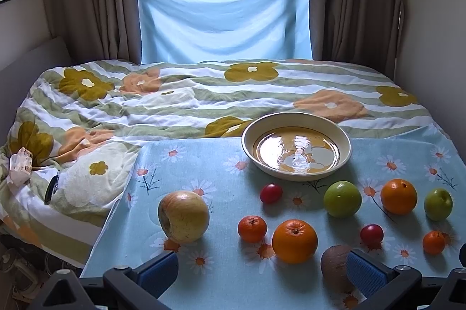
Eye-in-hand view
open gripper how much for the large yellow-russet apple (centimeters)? about 6.6 centimetres
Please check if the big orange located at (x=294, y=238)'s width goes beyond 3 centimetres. yes
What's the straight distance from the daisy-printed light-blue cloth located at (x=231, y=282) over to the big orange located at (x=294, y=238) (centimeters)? about 9.5 centimetres
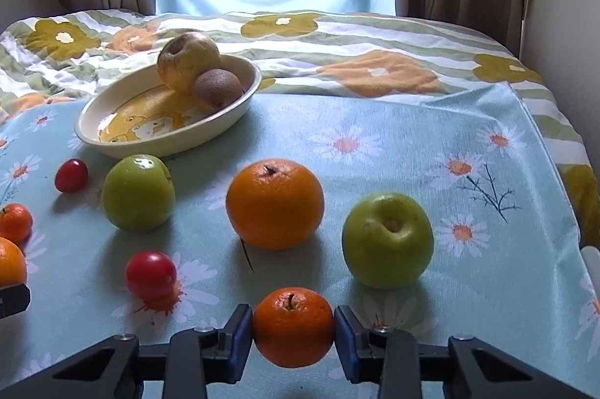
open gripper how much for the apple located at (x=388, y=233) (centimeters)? about 4.9 centimetres
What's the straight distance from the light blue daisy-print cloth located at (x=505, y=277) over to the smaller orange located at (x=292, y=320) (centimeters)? about 15.4 centimetres
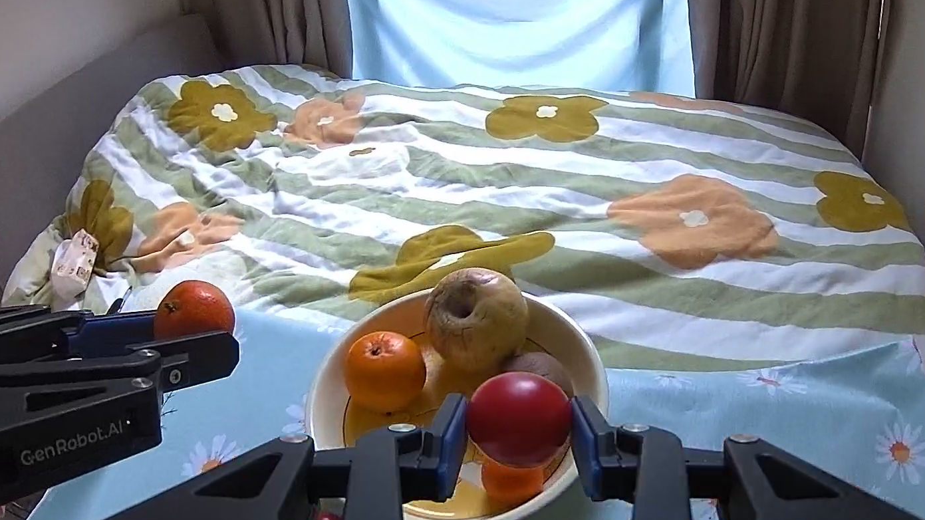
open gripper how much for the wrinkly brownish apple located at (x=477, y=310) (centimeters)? about 6.9 centimetres
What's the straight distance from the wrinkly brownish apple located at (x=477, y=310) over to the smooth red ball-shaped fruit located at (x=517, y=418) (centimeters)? about 19.7 centimetres
